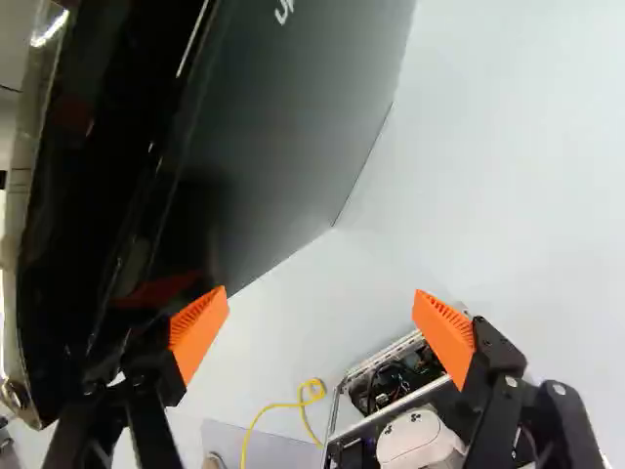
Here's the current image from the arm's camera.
**distance from camera to pixel x=576, y=370? In cm, please. Return JSON.**
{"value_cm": 76.2}

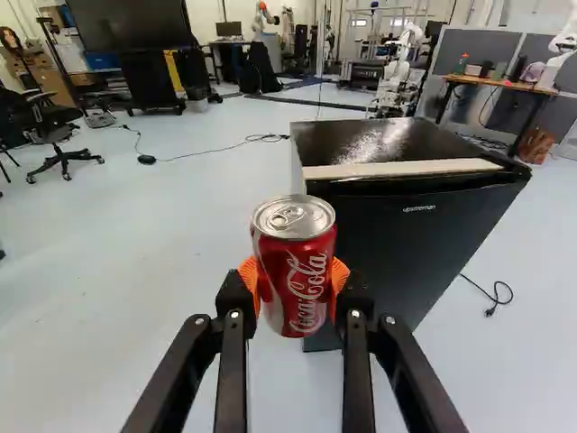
**distance from camera to pixel x=449, y=139? In cm, please. Return JSON.**
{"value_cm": 58.7}

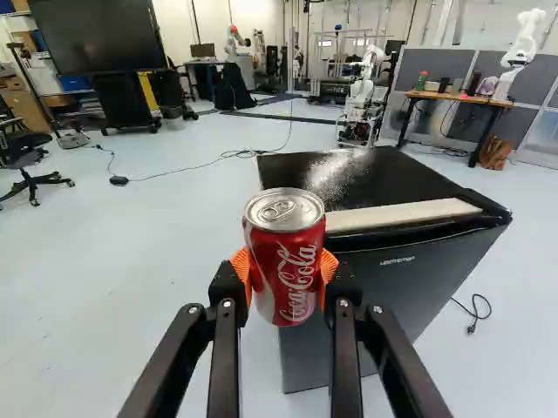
**distance from camera to pixel x=323, y=115? In cm, please. Return JSON.**
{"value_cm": 457.5}

